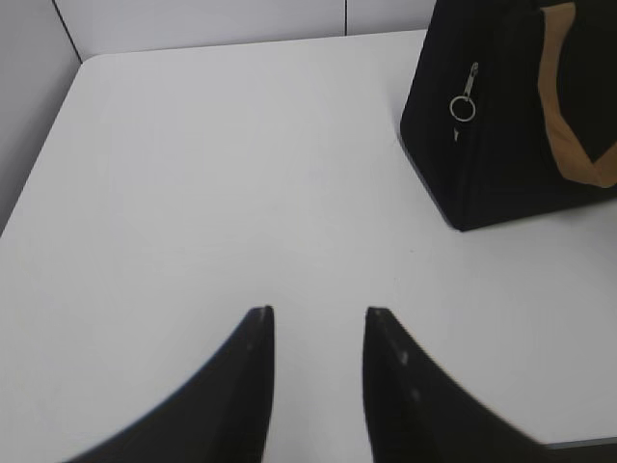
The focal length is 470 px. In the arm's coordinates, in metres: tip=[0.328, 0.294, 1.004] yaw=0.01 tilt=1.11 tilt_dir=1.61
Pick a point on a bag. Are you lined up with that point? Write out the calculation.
Bag: at (500, 145)
Spot straight below the gripper: below the image
Offset right in the image ≈ 0.134 m
Offset up in the image ≈ 0.234 m
Image right, in the arm's axes = (cos(yaw), sin(yaw)) = (cos(0.01), sin(0.01)) = (1.000, 0.010)
Image up, in the arm's axes = (-sin(yaw), cos(yaw)) = (-0.010, 1.000)
Move = offset right * image right + offset up * image up = 0.134 * (1.000, 0.010) + 0.234 * (-0.010, 1.000) = (0.132, 0.235) m
Target = tip + move = (0.328, 0.294) + (0.132, 0.235) = (0.460, 0.529) m
Length of the move = sqrt(0.132^2 + 0.235^2) = 0.270 m
Lined up (within 0.02 m)? 0.270 >= 0.02, so no
